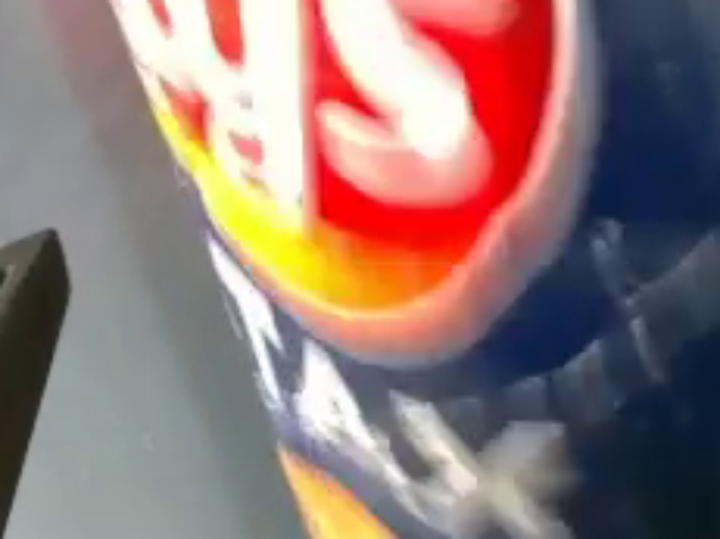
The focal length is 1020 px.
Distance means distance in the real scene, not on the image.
How far is the spot at pixel <197, 400> from the spot at pixel <126, 113>?
Roughly 129 millimeters.

Which lies at a shorter distance from the camera: the spot at pixel <525, 465> or the spot at pixel <76, 434>?
The spot at pixel <525, 465>.

closer to camera: the spot at pixel <434, 425> or the spot at pixel <197, 400>?
The spot at pixel <434, 425>.

Please give distance of the spot at pixel <434, 425> from the spot at pixel <76, 434>.
Roughly 181 millimeters.

